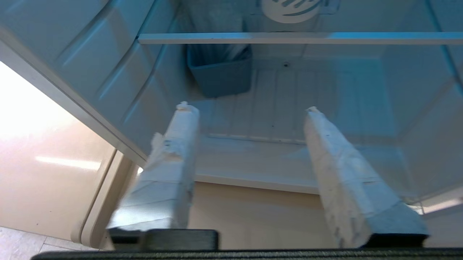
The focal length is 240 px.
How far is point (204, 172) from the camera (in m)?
0.32
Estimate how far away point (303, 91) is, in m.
0.35
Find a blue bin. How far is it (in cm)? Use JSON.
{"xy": [222, 78], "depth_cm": 32.7}
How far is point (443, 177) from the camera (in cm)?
21.8
